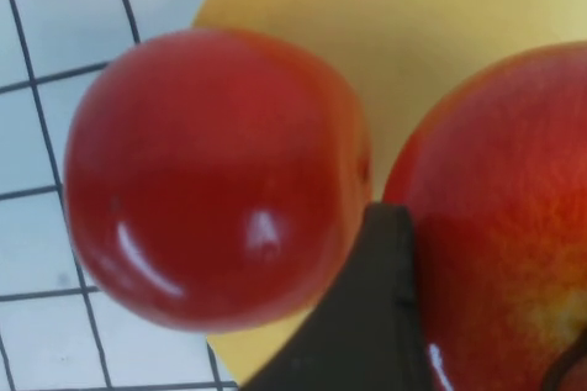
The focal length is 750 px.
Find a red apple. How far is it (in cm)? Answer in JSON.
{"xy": [218, 180], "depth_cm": 16.4}
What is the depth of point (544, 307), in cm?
9.1
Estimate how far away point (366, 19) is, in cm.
22.7
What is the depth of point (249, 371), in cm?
23.8
